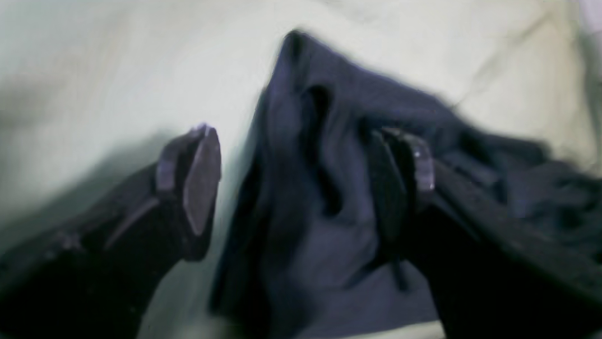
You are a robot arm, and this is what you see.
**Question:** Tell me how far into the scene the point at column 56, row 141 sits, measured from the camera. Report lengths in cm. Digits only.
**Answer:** 11.7

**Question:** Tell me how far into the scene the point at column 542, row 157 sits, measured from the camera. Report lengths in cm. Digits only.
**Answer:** 34.9

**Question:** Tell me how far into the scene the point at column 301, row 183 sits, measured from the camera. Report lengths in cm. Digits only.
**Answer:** 17.0

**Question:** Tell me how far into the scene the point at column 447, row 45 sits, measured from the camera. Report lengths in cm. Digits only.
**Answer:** 28.6

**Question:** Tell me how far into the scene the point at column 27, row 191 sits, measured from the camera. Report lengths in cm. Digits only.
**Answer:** 11.1

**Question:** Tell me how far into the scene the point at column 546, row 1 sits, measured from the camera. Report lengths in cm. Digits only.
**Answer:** 44.1

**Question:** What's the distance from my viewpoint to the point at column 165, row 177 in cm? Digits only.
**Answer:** 7.5

